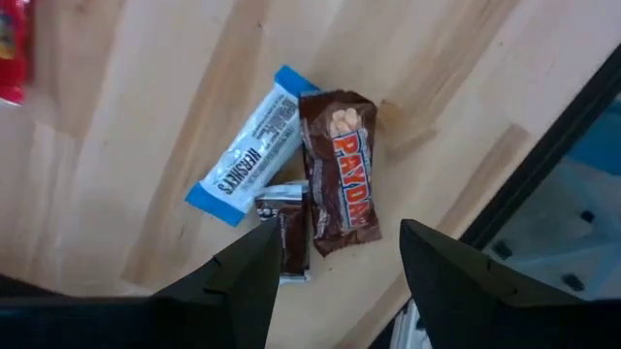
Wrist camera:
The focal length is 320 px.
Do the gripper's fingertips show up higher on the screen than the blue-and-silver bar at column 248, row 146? no
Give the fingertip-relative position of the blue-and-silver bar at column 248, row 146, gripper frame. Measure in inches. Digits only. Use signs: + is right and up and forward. -2, 1, 3
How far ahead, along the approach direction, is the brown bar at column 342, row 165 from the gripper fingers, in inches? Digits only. 2
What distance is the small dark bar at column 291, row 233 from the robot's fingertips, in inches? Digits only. 3
